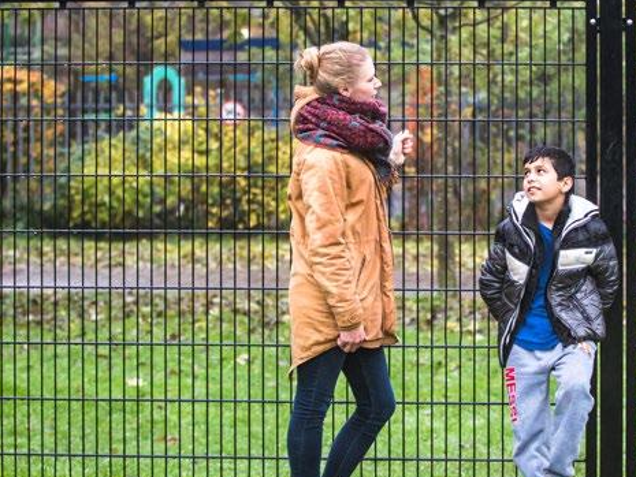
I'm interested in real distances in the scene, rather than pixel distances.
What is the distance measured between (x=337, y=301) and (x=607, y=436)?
1801 mm

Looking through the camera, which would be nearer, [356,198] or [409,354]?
[356,198]

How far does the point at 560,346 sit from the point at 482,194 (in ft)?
18.6

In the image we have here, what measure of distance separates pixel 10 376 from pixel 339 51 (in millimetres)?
11158

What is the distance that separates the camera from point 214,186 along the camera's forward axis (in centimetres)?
1767

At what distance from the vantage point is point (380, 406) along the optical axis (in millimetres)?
10292

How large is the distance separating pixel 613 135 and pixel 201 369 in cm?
1195

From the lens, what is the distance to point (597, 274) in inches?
406

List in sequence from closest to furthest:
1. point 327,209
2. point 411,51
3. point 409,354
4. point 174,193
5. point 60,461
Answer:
point 327,209
point 60,461
point 174,193
point 409,354
point 411,51

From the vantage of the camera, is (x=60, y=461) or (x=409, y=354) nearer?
(x=60, y=461)

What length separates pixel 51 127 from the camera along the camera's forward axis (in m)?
25.3

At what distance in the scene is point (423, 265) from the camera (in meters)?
19.9

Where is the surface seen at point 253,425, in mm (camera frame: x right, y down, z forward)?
(-403, 1174, 17491)

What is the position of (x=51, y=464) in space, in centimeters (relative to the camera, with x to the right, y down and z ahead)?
(-144, 122, 1515)

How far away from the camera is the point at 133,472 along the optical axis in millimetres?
14626

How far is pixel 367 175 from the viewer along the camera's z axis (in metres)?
10.1

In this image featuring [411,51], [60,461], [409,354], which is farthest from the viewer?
[411,51]

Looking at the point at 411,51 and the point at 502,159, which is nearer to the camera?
the point at 502,159

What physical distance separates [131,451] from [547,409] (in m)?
6.11

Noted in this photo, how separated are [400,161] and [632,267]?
3.86 feet

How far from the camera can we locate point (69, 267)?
11.5 m

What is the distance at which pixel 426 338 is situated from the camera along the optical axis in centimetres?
2267

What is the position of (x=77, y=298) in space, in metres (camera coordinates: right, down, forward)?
(-2.21, 0.55, 25.69)
